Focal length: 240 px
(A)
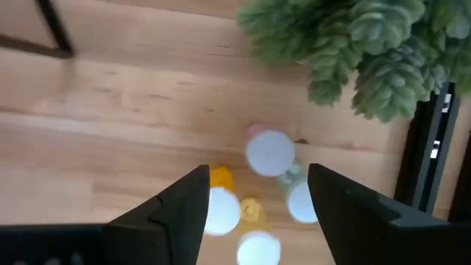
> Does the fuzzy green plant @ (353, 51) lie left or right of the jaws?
right
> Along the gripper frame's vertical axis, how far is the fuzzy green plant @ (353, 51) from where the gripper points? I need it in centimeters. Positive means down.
-5.3
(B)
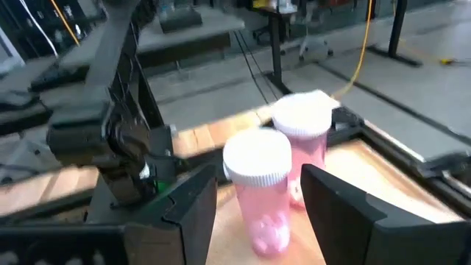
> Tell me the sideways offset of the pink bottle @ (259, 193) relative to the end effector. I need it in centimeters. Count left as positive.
0.3
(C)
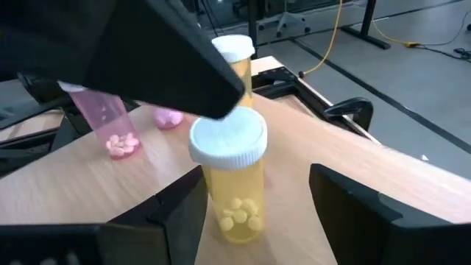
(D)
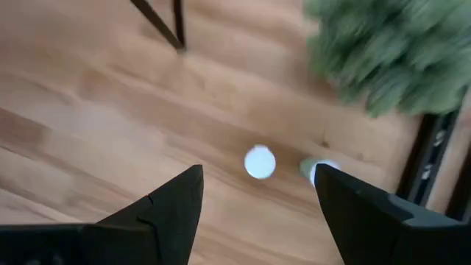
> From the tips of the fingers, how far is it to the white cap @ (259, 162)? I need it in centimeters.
9.5
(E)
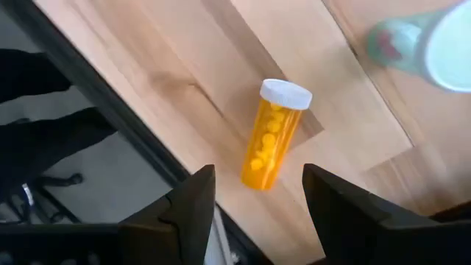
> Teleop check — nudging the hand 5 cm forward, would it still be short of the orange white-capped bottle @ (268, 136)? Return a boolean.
False
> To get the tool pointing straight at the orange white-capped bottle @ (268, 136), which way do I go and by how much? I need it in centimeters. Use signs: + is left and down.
[-0.5, -0.8]
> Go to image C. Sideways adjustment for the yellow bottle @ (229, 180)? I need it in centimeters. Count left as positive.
1.5
